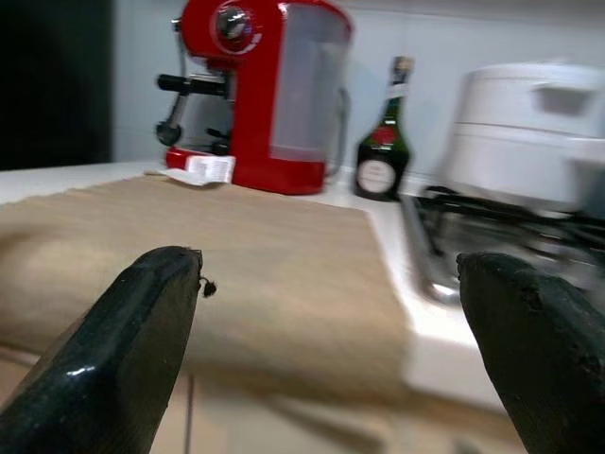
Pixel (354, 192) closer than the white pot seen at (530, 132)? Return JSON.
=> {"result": false}
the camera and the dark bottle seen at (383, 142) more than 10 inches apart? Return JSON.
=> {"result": true}
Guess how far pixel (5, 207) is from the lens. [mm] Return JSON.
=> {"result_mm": 321}
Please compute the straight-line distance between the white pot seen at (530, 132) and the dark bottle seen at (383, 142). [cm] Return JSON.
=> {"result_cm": 22.2}
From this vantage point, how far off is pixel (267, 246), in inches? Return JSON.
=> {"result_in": 12.6}
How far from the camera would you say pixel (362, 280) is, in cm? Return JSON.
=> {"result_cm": 27.5}
